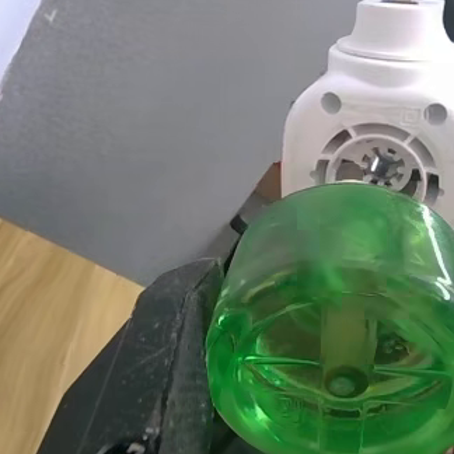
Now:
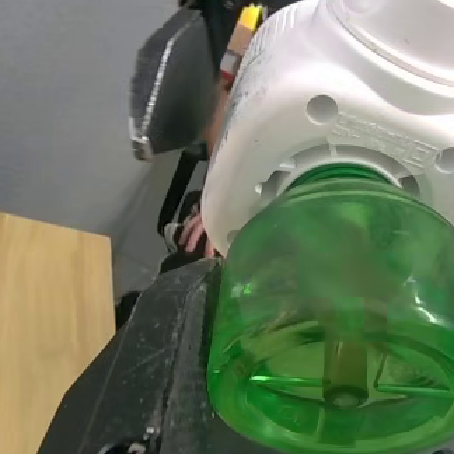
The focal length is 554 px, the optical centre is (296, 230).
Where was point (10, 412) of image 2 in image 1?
hidden
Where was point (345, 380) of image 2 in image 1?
on the gripper
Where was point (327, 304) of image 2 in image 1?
moved
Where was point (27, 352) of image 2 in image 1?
hidden
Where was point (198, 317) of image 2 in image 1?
on the gripper
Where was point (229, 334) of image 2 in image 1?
on the gripper
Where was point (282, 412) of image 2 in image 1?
on the gripper
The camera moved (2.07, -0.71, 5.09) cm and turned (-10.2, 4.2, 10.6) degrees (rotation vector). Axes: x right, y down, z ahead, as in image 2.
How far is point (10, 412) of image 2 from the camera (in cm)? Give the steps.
Match in image 1: hidden, so can't triangulate
Depth ≈ 34.2 cm
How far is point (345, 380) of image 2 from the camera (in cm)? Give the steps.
Match in image 1: it moves with the camera, so can't triangulate
Depth ≈ 8.2 cm
